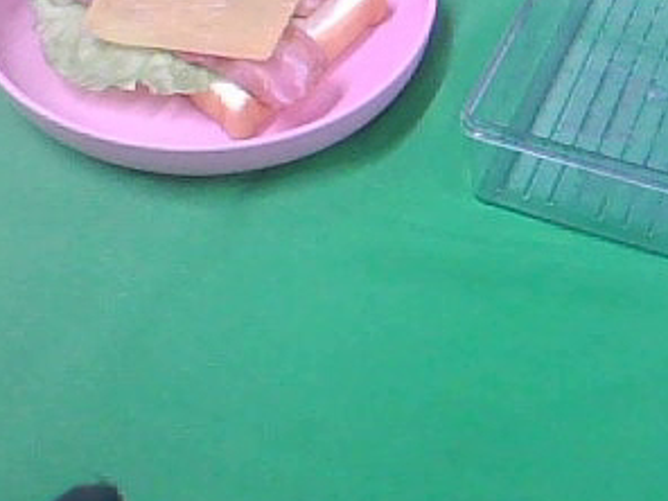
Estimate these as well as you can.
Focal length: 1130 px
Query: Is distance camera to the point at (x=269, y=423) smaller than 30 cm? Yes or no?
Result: no
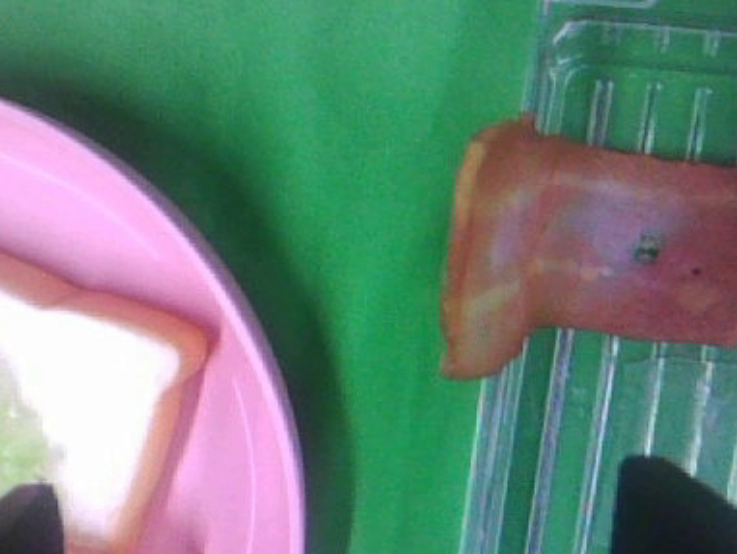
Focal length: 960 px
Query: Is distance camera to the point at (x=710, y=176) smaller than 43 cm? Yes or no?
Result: yes
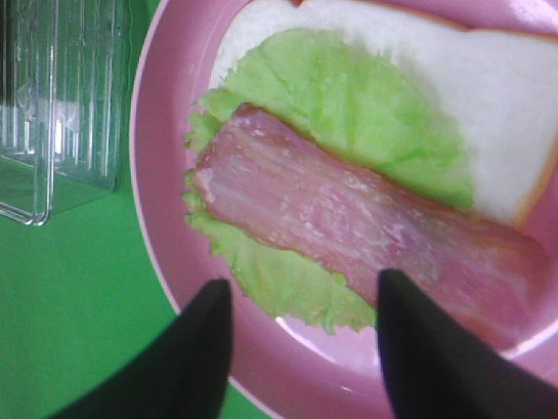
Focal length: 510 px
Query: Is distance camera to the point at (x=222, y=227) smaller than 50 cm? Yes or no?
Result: yes
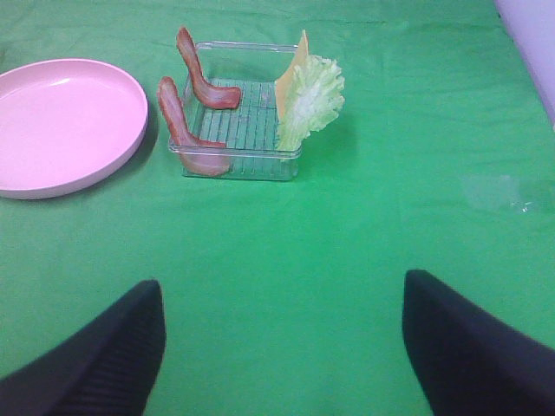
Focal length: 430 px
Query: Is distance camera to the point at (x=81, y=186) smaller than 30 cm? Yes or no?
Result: no
